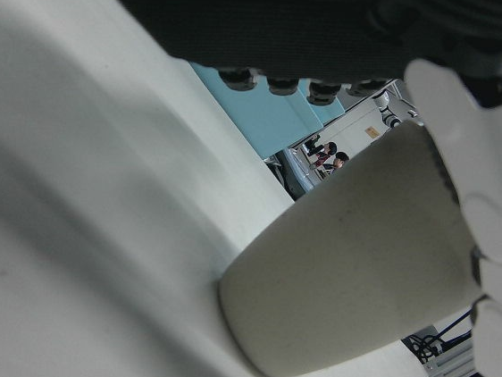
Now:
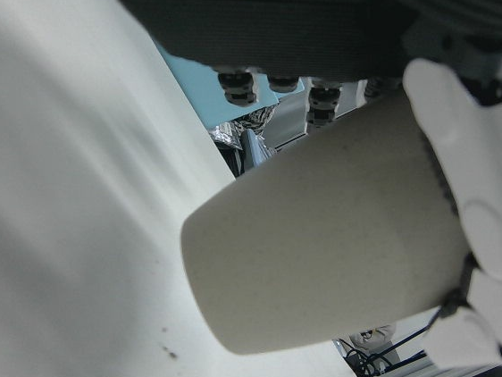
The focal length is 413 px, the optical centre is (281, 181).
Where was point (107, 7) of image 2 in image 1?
[184, 79]
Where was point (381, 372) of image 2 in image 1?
[439, 351]
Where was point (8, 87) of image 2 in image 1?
[187, 187]
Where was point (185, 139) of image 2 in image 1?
[258, 178]
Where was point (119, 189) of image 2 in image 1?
hidden
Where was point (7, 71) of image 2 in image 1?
[182, 174]
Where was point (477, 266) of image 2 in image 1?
on the gripper
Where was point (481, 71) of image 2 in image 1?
on the gripper
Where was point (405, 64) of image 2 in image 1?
on the gripper
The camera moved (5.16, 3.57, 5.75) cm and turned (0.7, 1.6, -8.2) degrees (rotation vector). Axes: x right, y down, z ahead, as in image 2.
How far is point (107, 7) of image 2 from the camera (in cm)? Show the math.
In image 1: (184, 79)
Lens distortion: small
Corrected for the turn = (184, 79) rotated by (-0.7, -1.6, 8.2) degrees = (187, 70)
Disparity in x = 187 - 107 = 80 px
Pixels from centre = 187 - 281 = -94 px
Depth = (focal length * move right - pixels from centre * move ahead) / disparity = (413 * 5.16 - (-94) * 5.75) / 80 = (2131.08 - (-540.5)) / 80 = 2671.58 / 80 = 33.4 cm
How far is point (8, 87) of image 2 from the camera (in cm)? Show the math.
In image 1: (187, 187)
Lens distortion: small
Corrected for the turn = (187, 187) rotated by (-0.7, -1.6, 8.2) degrees = (175, 178)
Disparity in x = 175 - 8 = 167 px
Pixels from centre = 175 - 281 = -106 px
Depth = (focal length * move right - pixels from centre * move ahead) / disparity = (413 * 5.16 - (-106) * 5.75) / 167 = (2131.08 - (-609.5)) / 167 = 2740.58 / 167 = 16.4 cm
